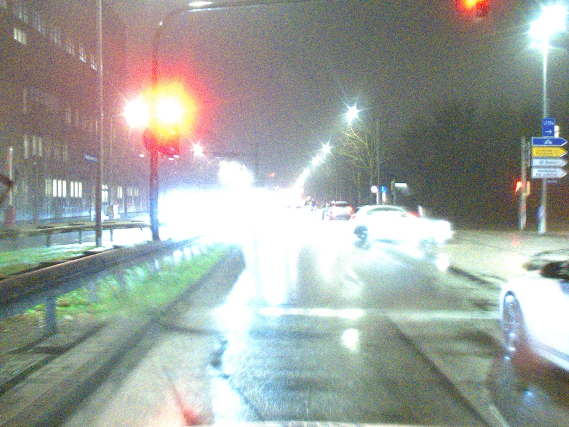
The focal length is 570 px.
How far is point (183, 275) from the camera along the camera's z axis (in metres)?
10.9

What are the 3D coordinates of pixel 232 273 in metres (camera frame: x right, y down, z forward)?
(-1.18, 1.31, 13.08)

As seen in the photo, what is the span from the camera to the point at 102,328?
664 cm

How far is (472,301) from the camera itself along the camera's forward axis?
31.7 ft

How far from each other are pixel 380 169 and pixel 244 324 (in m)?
49.6

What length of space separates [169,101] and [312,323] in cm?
637

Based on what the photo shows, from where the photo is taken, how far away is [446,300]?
380 inches

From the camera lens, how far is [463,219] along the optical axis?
5463 cm

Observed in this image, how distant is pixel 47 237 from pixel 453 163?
57.0 metres

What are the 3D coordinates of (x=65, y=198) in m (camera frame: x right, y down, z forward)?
(-23.43, -1.55, 61.79)

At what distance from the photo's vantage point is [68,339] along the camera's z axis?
20.3ft

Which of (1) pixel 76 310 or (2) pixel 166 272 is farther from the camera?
(2) pixel 166 272

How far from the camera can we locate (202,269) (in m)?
12.2

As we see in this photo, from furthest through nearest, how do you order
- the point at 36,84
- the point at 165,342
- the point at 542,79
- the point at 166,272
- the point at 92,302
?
the point at 36,84 → the point at 542,79 → the point at 166,272 → the point at 92,302 → the point at 165,342

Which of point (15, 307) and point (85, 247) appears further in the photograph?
point (85, 247)

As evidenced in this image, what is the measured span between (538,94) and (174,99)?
22593 millimetres

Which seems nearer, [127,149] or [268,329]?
[268,329]

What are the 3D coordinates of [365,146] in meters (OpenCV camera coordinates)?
(8.59, -6.77, 61.08)

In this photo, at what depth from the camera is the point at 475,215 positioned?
53.9 metres

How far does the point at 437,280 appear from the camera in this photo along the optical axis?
12194mm

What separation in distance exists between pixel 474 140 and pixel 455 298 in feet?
168

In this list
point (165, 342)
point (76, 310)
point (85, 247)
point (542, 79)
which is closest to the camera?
point (165, 342)

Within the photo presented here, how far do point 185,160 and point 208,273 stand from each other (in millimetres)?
2332
